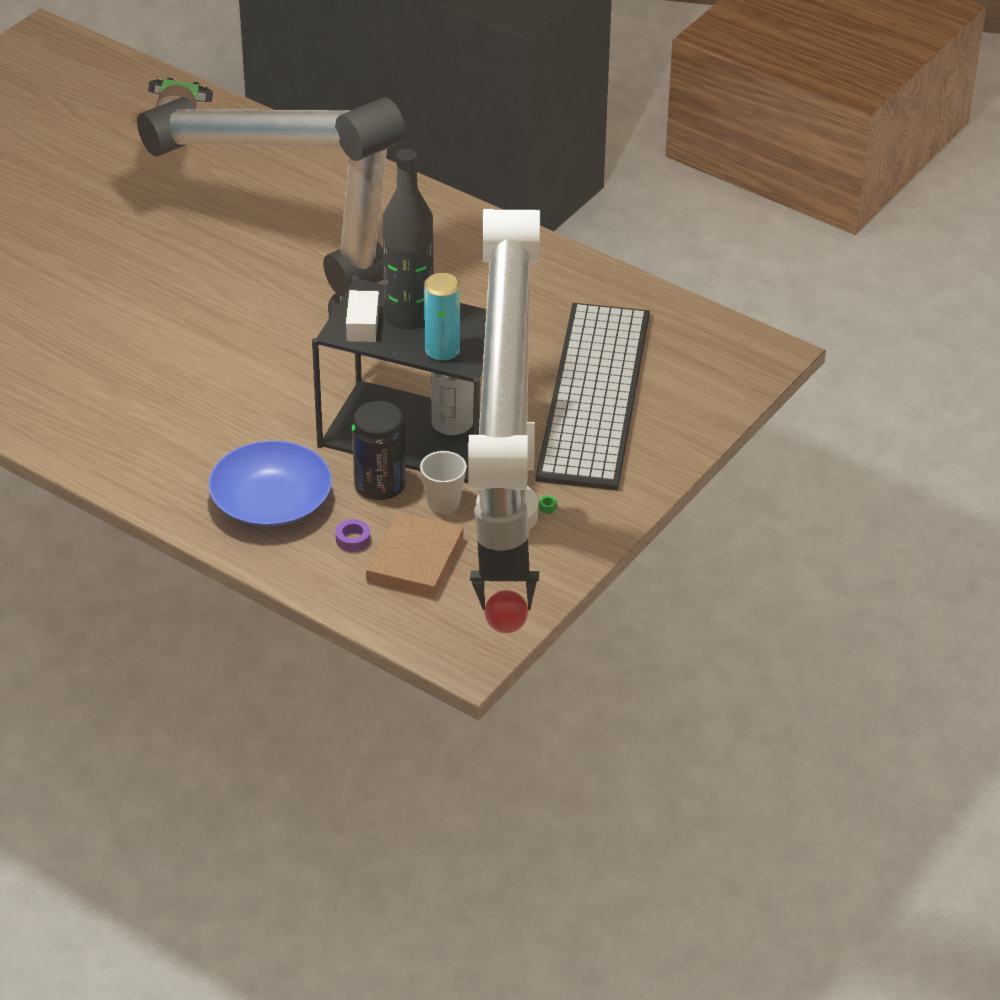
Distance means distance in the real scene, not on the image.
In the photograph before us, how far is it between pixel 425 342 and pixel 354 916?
106.1 centimetres

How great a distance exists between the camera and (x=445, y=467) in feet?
14.00

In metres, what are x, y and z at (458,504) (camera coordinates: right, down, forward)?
(-0.064, 0.007, 4.266)

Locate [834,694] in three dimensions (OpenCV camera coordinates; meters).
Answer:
(0.609, 0.354, 5.043)

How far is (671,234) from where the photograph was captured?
6035mm

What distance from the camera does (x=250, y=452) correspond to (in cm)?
431.7

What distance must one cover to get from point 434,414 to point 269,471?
0.28 metres

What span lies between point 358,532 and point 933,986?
1.24 m

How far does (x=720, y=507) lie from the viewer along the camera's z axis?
17.725 feet

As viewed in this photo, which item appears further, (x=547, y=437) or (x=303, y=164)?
(x=303, y=164)

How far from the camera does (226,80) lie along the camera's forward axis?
21.151ft

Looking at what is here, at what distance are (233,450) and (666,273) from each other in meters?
1.85

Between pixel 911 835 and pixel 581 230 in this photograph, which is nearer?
pixel 911 835

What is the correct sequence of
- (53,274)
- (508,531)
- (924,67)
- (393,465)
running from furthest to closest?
1. (924,67)
2. (53,274)
3. (393,465)
4. (508,531)

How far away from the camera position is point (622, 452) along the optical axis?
434.6 centimetres

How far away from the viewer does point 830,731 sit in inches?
195.93

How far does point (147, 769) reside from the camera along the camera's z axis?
16.067 feet
